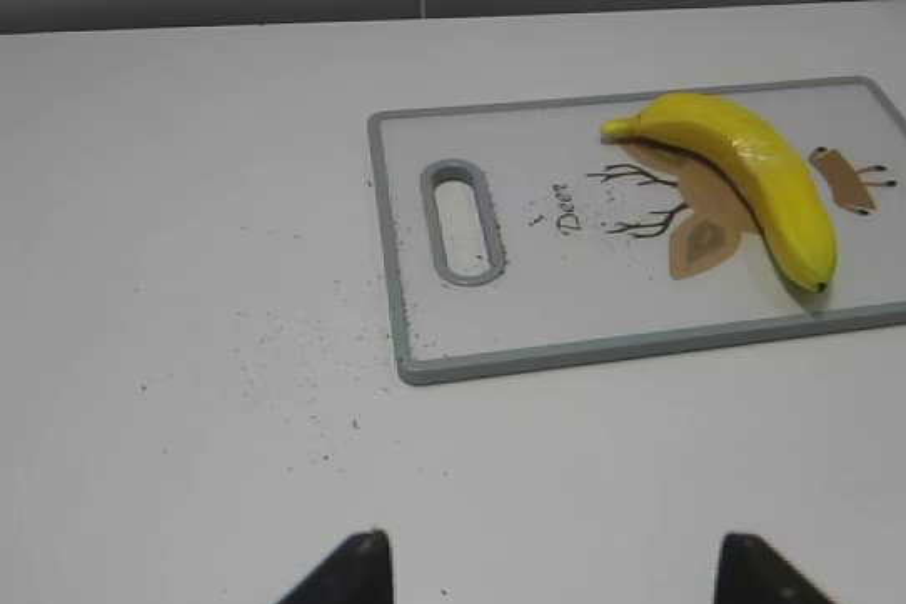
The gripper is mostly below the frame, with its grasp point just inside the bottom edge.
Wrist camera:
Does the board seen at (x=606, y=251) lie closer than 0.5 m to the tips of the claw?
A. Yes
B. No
A
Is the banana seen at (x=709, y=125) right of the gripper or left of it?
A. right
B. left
A
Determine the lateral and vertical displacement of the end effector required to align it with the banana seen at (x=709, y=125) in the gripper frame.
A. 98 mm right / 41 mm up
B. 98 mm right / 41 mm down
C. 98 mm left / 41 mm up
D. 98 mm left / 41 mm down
A
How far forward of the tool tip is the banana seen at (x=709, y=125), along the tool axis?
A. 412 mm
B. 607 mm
A
